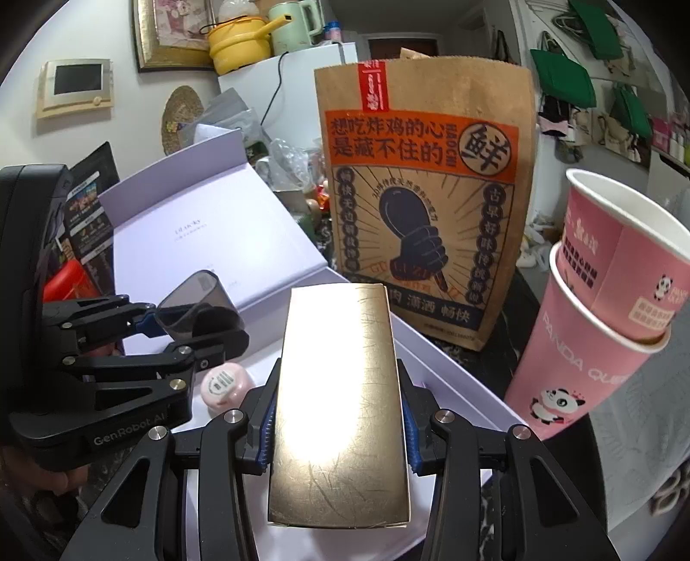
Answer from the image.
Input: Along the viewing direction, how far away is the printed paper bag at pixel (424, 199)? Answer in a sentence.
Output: In camera coordinates, the printed paper bag at pixel (424, 199) has a depth of 0.173 meters.
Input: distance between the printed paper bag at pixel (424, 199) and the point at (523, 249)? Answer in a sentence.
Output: Measured point to point, the printed paper bag at pixel (424, 199) and the point at (523, 249) are 1.729 meters apart.
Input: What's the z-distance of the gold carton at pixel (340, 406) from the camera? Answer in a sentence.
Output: The range from the camera to the gold carton at pixel (340, 406) is 0.085 meters.
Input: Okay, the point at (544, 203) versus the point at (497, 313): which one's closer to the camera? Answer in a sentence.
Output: Between the point at (544, 203) and the point at (497, 313), the one more in the foreground is the point at (497, 313).
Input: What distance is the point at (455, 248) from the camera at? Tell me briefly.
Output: The point at (455, 248) sits 0.179 meters from the camera.
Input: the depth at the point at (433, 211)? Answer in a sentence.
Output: Measured from the camera, the point at (433, 211) is 0.174 meters away.
